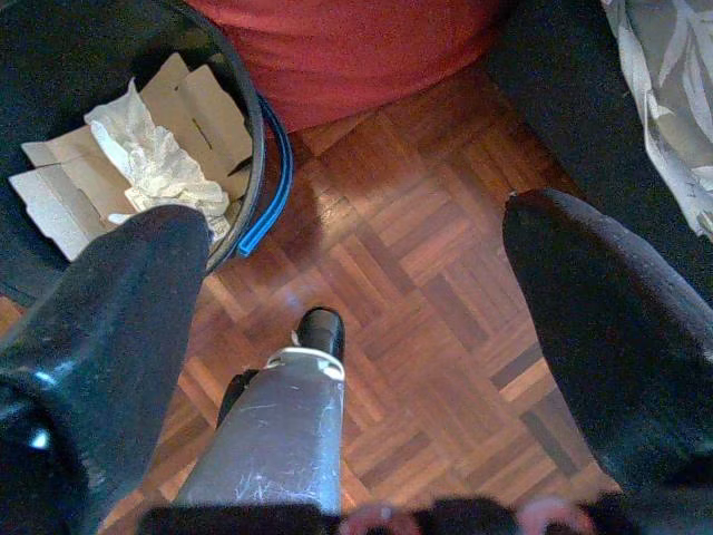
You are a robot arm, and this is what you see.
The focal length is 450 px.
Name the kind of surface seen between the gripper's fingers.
a wooden parquet floor

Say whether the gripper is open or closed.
The gripper is open, with its two dark fingers spread wide apart.

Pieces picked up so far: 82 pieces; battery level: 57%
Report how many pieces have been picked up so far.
82 pieces

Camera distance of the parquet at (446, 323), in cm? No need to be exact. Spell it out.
sixty-five centimetres

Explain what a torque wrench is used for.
A torque wrench is used to tighten a nut or bolt to a specific, set amount of torque.

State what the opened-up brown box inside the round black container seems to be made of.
cardboard

